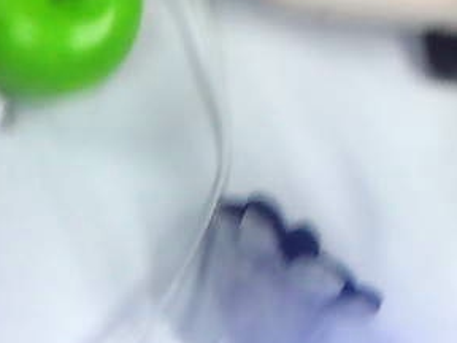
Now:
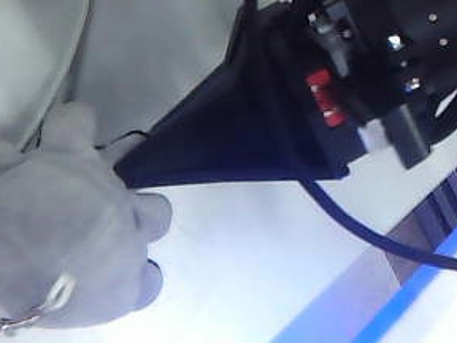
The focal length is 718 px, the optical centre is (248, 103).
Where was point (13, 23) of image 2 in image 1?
[162, 190]
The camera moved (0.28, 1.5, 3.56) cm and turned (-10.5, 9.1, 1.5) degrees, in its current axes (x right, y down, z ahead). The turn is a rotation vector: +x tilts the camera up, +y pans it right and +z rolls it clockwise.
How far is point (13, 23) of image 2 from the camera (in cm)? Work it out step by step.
Same point in image 1: (162, 190)
Lens distortion: small
Without the rotation = (162, 190) rotated by (10.5, -9.1, -1.5) degrees = (44, 62)
Disparity in y = 62 - 23 = 39 px
Pixels from centre = 62 - 103 = -41 px
Depth = (focal length × move down - pixels from centre × move ahead) / disparity = (718 × 1.5 - (-41) × 3.56) / 39 = (1077 - (-145.96)) / 39 = 1222.96 / 39 = 31.4 cm
